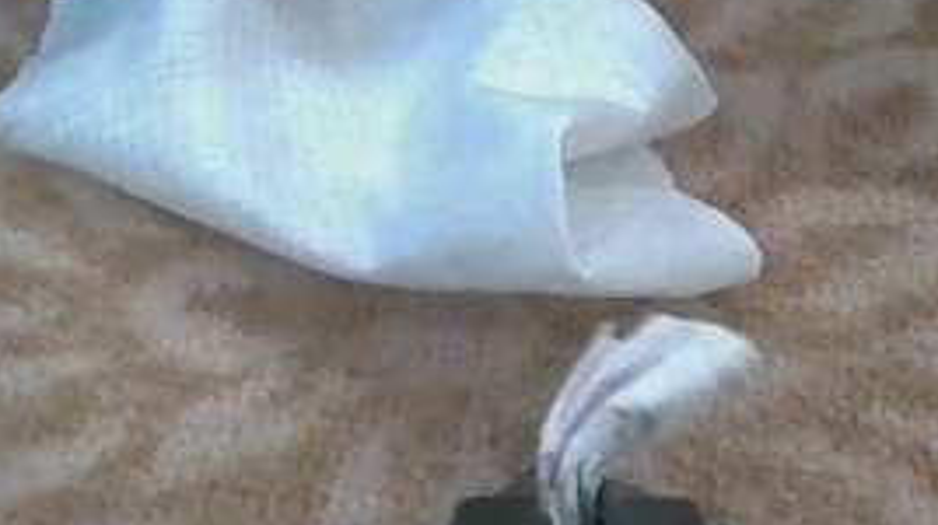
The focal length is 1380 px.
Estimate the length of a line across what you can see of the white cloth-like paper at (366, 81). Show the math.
Actual size ~ 15.4 cm
Opposite edges: (24, 70), (713, 94)
Apparent size = sqrt((713 - 24)**2 + (94 - 70)**2) = 689 px
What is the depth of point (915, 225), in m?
0.282
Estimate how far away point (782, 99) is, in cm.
31.7
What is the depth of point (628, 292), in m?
0.249
